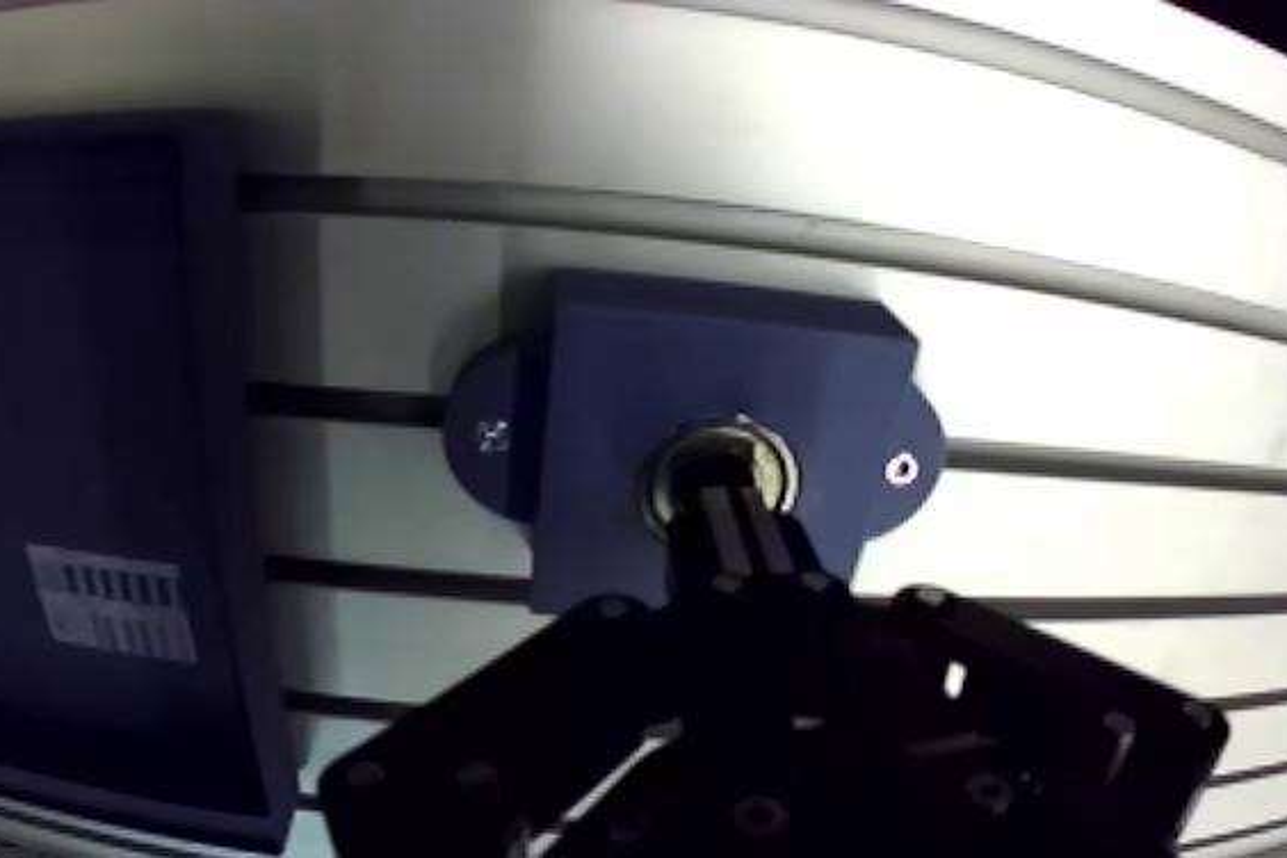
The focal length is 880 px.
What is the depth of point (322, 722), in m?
0.251
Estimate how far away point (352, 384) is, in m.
0.198
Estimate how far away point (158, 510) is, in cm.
20.7
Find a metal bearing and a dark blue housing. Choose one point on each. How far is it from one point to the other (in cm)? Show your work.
Metal bearing: pixel (758, 450), depth ≈ 17.9 cm
Dark blue housing: pixel (617, 377), depth ≈ 17.5 cm
Gap across the image ≈ 3.3 cm
Depth gap = 17.9 − 17.5 = 0.4 cm
Straight-line distance = √(gap across the image² + depth gap²) = √(3.3² + 0.4²) = 3.3 cm
